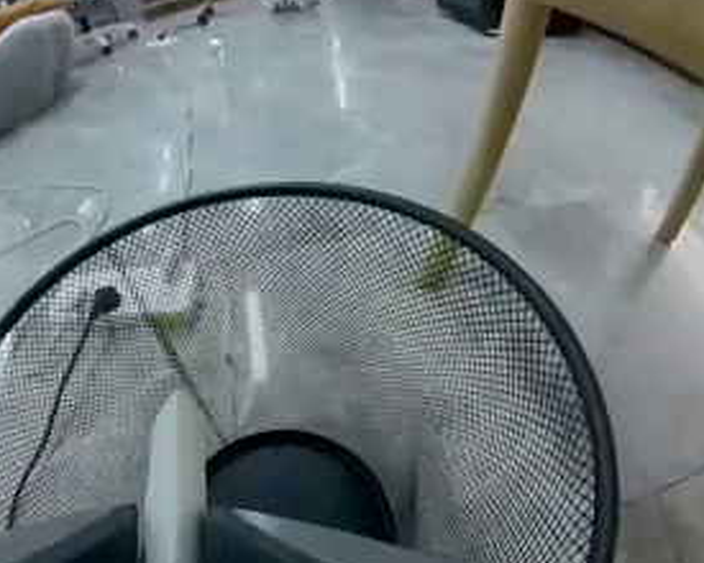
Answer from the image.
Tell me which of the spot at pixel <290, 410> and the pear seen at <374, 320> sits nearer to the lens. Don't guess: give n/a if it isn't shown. n/a
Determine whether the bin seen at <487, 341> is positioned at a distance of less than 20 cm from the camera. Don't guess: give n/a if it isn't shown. no
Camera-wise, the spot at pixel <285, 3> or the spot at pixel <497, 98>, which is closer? the spot at pixel <497, 98>
